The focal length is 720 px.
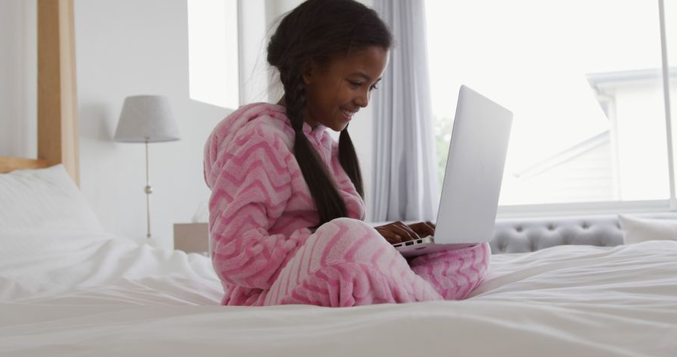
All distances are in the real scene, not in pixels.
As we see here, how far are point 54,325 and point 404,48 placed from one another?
148 inches

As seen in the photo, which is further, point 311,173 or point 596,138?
point 596,138

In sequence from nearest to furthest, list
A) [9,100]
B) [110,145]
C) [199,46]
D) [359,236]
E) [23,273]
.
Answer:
1. [359,236]
2. [23,273]
3. [9,100]
4. [110,145]
5. [199,46]

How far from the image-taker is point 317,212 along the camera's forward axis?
1.31 meters

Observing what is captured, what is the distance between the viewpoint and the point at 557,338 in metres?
0.58

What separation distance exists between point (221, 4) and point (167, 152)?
54.5 inches

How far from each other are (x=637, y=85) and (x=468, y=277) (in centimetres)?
364

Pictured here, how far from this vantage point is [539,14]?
14.9 feet

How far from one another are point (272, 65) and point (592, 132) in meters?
3.43

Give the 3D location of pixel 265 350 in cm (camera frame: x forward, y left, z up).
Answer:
(62, 6, -15)

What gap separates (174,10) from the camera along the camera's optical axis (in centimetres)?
351

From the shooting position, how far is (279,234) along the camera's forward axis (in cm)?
123

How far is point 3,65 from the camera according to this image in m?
2.27

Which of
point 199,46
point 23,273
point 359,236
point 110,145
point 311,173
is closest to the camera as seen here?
point 359,236

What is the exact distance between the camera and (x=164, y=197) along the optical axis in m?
3.43

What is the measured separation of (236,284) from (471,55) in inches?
149

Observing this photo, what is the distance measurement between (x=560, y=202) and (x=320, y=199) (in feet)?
11.7

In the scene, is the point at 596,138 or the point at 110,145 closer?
the point at 110,145

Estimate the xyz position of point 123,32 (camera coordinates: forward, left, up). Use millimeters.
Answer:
(3055, 908, 619)

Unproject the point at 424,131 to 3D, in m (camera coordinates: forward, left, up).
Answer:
(4.42, -0.53, 0.29)

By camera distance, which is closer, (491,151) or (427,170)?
(491,151)

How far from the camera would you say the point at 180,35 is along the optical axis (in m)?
3.56

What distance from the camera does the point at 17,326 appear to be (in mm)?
901
